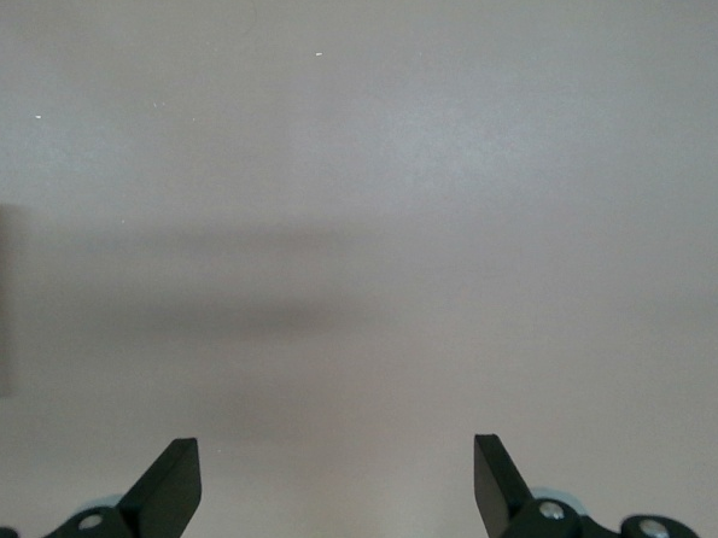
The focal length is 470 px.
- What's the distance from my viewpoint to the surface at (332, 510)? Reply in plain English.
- Roughly 641 mm from the viewpoint.
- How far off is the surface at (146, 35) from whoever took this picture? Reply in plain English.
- Estimated at 529 mm.
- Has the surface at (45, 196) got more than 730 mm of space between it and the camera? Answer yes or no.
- no
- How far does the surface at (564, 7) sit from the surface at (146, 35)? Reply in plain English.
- Roughly 466 mm.
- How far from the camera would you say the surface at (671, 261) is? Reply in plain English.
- About 557 mm from the camera.
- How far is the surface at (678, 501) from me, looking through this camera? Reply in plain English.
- Depth: 620 mm.
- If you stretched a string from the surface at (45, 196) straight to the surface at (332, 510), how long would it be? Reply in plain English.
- It's about 550 mm.
